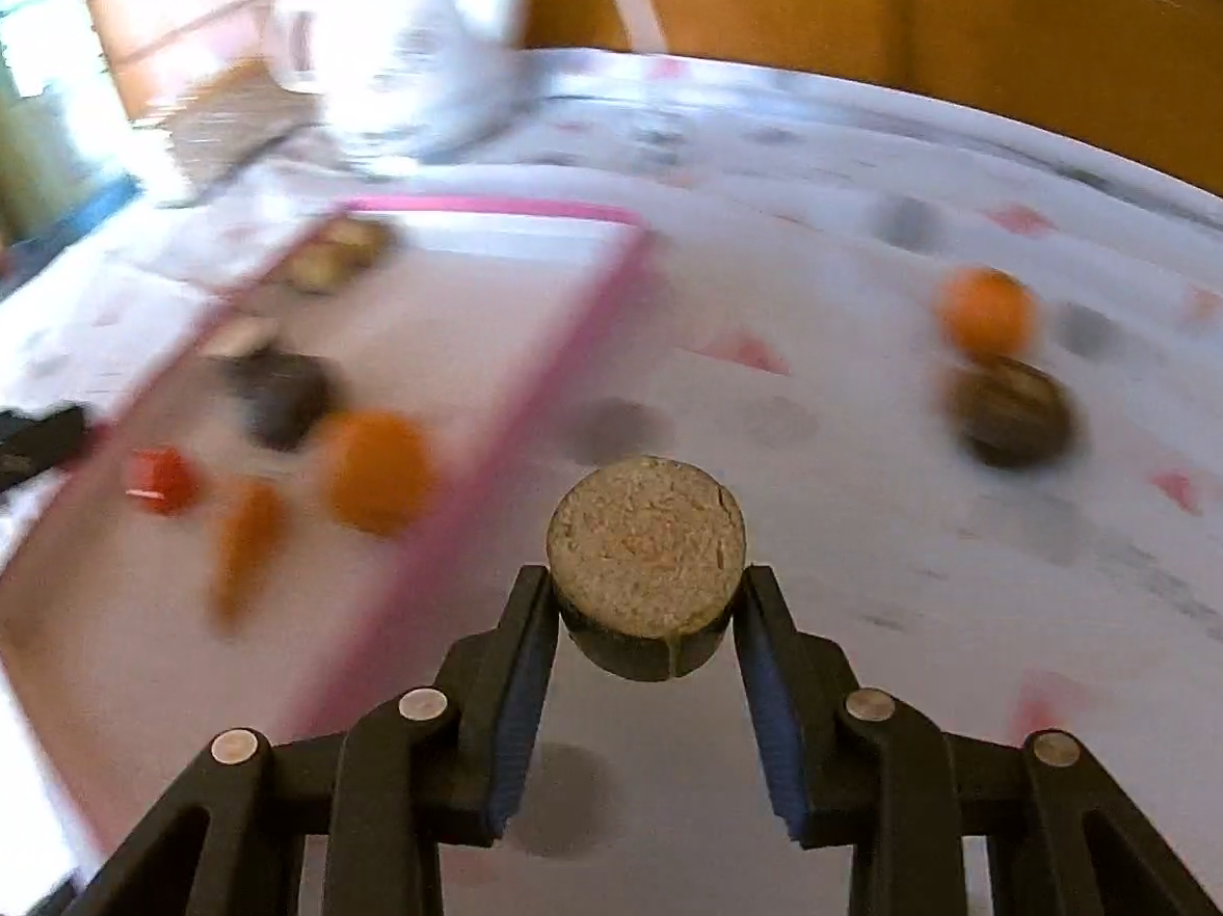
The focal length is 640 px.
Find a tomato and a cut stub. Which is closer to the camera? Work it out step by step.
Tomato: pixel (164, 482), depth ~ 19.5 cm
Cut stub: pixel (643, 538), depth ~ 10.8 cm
Compare the depths: 10.8 < 19.5
Answer: cut stub
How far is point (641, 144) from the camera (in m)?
0.359
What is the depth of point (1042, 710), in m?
0.138
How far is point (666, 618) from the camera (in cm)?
9.9
